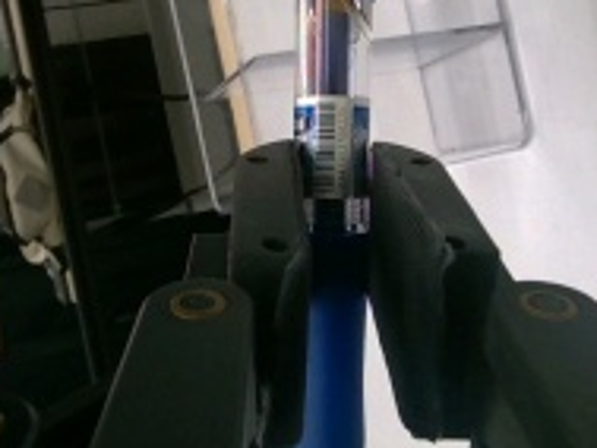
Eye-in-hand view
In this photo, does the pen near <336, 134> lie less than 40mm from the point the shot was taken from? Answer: No.
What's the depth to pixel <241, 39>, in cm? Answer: 46.9cm.
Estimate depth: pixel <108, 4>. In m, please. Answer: 1.324m.
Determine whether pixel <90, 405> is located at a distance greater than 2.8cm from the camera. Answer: Yes.
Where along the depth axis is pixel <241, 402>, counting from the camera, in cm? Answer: 6.1cm.
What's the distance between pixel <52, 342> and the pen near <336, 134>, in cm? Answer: 118.1cm.
